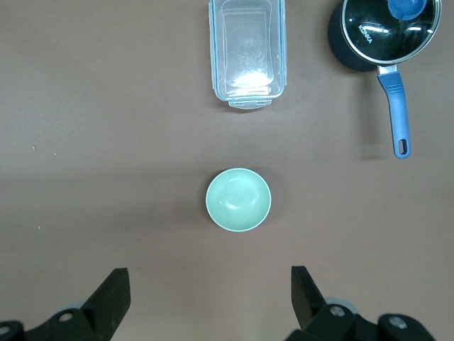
Report fingertip-to-green bowl at pixel (x=238, y=195) range. Measure in cm.
The green bowl at pixel (x=238, y=195) is 43.9 cm away.
